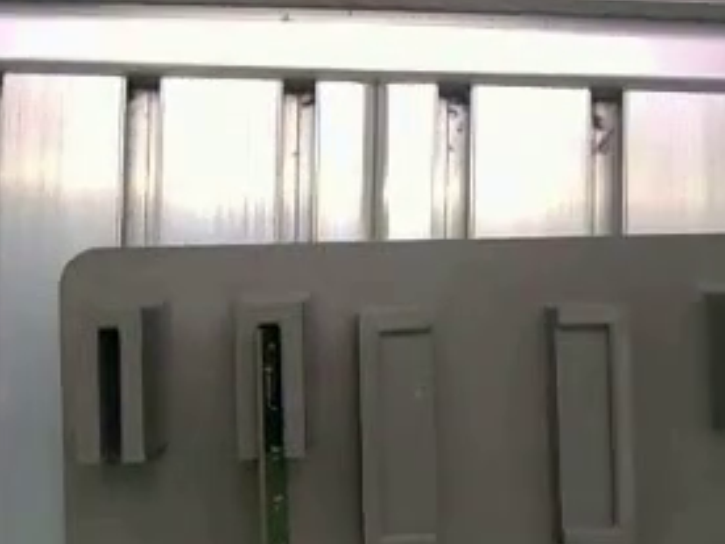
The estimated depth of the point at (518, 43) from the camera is 27 centimeters.
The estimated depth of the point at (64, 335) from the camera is 25 centimeters.
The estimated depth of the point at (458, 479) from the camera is 26 centimeters.
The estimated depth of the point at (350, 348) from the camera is 25 centimeters.
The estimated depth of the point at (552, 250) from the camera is 26 centimeters.
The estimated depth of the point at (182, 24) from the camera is 27 centimeters.
